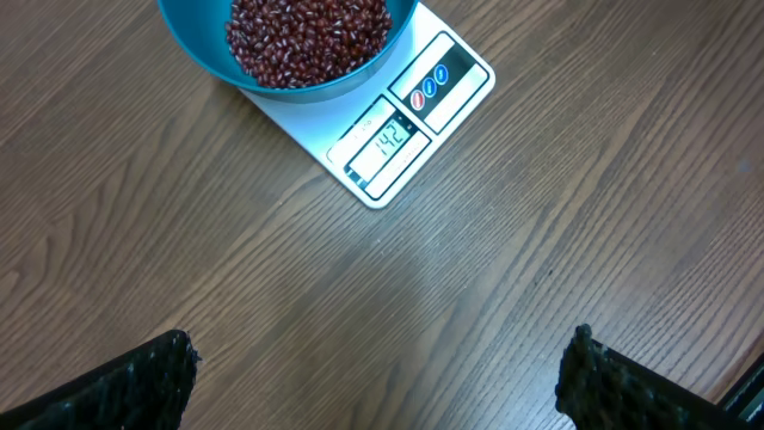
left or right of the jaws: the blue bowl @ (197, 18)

I'd say left.

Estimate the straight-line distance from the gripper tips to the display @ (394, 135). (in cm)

Close to 23.9 cm.

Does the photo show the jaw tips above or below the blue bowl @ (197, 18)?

The jaw tips appear below the blue bowl @ (197, 18) in the photo.

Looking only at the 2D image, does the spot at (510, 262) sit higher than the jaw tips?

Yes.

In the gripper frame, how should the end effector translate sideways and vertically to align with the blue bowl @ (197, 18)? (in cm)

The gripper should go 12.8 cm left and 7.8 cm up.

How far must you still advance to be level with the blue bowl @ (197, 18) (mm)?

225 mm or so.

